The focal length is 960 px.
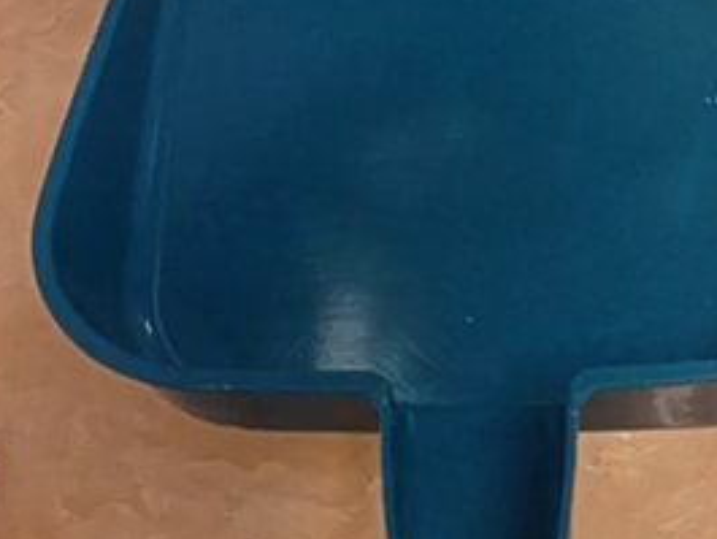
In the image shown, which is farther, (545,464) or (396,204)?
(396,204)

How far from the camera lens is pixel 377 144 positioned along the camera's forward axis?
0.144m

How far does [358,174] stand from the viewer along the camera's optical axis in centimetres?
14.3

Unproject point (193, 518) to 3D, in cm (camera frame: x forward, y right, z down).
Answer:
(24.6, -4.4, 6.6)

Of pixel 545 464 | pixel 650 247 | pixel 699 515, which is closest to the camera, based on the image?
pixel 545 464

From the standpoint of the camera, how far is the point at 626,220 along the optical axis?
133 millimetres

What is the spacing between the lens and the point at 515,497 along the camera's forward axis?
0.097m

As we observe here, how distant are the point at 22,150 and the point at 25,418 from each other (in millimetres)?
107

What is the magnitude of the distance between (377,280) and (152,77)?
5.3 centimetres

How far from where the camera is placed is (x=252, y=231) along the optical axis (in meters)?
0.141

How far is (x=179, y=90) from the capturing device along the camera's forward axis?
0.154 meters

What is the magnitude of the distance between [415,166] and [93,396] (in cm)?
16.1

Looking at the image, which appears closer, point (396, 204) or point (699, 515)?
point (396, 204)

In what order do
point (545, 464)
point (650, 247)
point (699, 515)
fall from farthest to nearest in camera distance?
1. point (699, 515)
2. point (650, 247)
3. point (545, 464)

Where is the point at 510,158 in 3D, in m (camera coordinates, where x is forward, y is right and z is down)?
(0.140, 0.022, -0.016)

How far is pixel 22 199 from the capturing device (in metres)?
0.312

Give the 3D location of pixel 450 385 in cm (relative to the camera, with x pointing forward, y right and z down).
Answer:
(12.7, 1.2, 1.6)

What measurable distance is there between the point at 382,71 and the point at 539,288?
0.045 m

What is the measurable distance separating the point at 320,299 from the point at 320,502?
127 mm

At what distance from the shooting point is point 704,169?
5.30 inches

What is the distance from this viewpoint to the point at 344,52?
0.153 meters

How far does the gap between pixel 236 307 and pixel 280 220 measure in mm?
15
